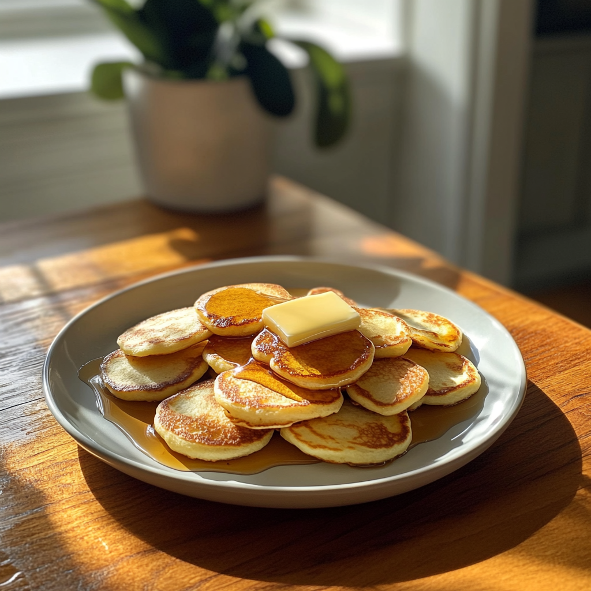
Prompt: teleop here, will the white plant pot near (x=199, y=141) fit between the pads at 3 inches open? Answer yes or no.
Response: No

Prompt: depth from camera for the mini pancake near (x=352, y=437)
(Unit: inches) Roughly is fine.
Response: Roughly 20 inches.

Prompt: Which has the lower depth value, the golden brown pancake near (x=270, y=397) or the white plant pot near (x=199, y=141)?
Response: The golden brown pancake is closest.

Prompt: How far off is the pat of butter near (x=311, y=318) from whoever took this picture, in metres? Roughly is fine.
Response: The camera is 0.55 metres from the pat of butter near (x=311, y=318).

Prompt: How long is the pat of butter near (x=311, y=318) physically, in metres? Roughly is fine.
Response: It comes to about 0.05 metres.

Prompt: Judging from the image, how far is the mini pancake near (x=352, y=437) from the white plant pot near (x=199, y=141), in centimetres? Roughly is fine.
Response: About 47 centimetres.

